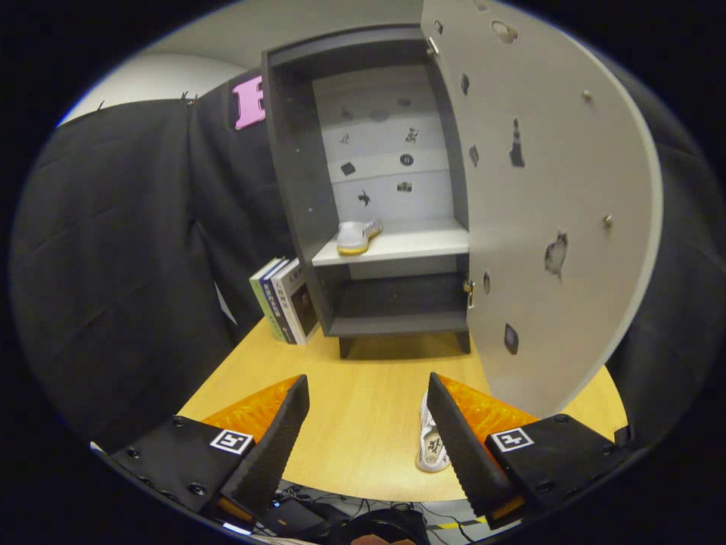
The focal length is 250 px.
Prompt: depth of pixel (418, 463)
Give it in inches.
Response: 12

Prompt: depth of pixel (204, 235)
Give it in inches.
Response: 36

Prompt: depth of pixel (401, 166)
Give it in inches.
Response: 25

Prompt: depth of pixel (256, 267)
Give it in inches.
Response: 38

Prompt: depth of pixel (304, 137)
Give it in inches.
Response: 20

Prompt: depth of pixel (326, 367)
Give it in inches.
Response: 24

